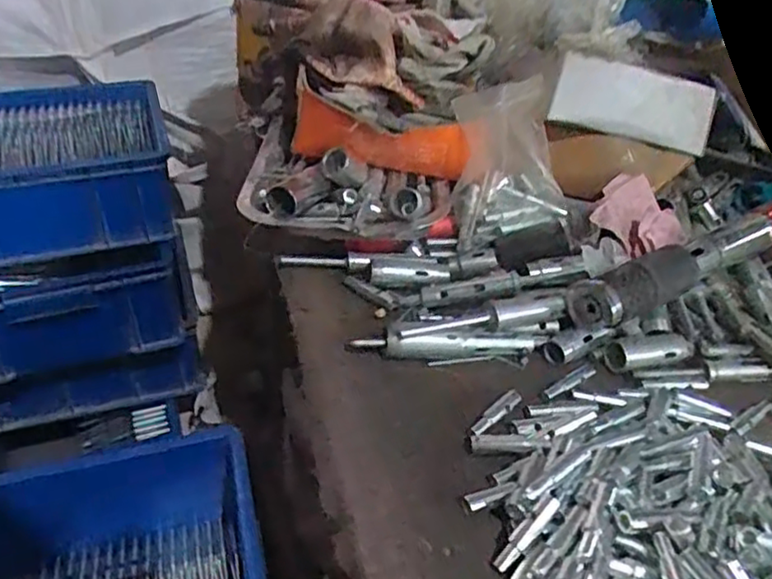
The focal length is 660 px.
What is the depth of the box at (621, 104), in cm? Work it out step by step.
Edges: (556, 85), (711, 123)
Real size ≈ 14.3 cm
Apparent size = sqrt((711 - 556)^2 + (123 - 85)^2) = 160 px
Depth = focal length * real size / apparent size = 660 * 14.3 / 160 = 59.0 cm
